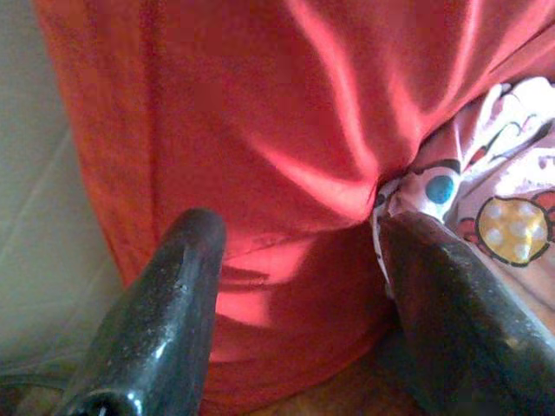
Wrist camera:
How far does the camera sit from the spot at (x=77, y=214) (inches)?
roughly 12.3 inches
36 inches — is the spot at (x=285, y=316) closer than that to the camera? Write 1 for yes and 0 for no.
1
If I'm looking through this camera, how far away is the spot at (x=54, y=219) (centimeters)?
roughly 30.3 centimeters
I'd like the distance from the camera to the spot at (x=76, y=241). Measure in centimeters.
roughly 33.4 centimeters
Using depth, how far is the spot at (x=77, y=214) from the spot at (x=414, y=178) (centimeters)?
roughly 32.1 centimeters
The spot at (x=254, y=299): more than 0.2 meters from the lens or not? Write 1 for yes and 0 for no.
1
